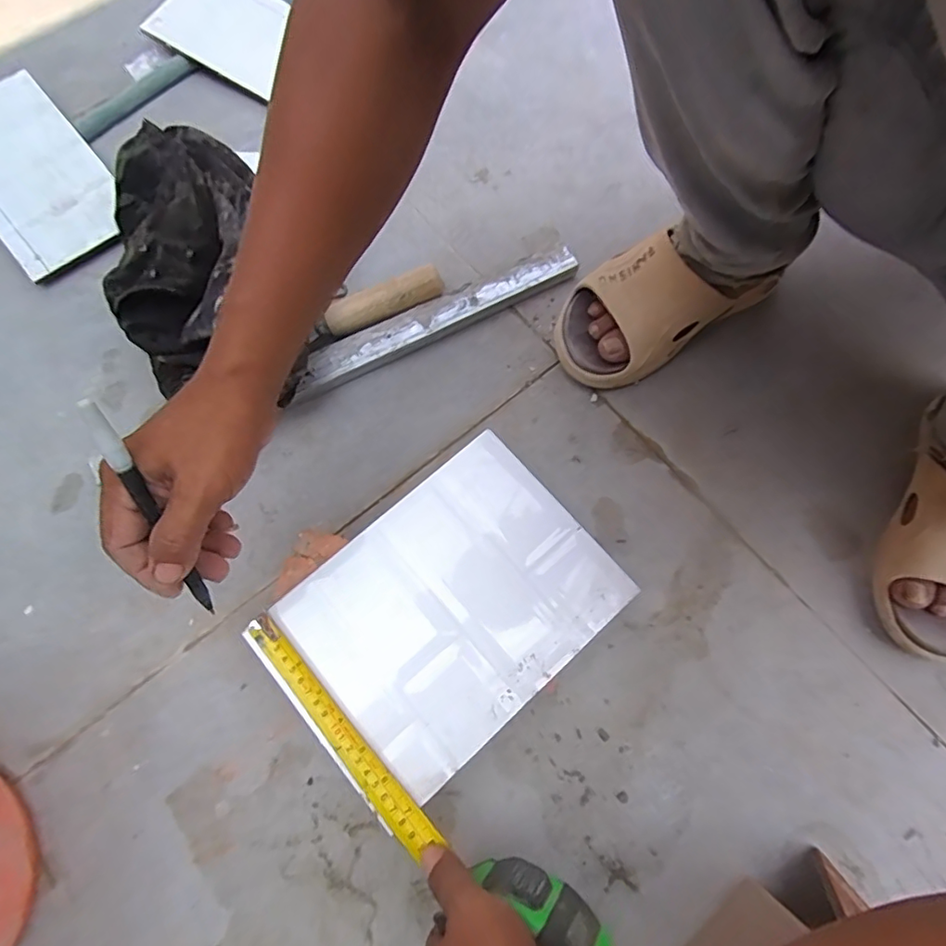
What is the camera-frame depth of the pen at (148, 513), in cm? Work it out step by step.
Opposite edges: (85, 398), (208, 612)
Physical span across the line of sight ≈ 13.8 cm
Span in the image = √((208 − 85)² + (612 − 398)²) = 247 px
Focal length ≈ 540 px
Distance = focal length × physical span / span in the image = 540 × 13.8 / 247 = 30.2 cm
